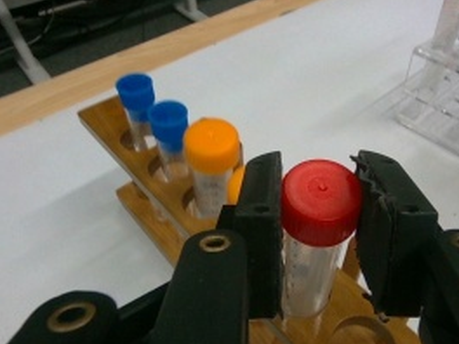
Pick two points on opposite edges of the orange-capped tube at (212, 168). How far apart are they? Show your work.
Actual size ≈ 1.6 cm
Edges: (192, 168), (233, 168)
Apparent size = 233 - 192 = 41 px
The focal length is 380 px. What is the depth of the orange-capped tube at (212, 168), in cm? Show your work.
Depth = focal length · actual size / apparent size = 380 · 1.6 / 41 = 14.8 cm
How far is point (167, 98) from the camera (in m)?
0.37
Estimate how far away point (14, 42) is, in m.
1.40
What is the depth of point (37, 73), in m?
1.46
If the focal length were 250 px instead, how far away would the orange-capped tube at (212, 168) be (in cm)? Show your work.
Depth = focal length · actual size / apparent size = 250 · 1.6 / 41 = 9.8 cm
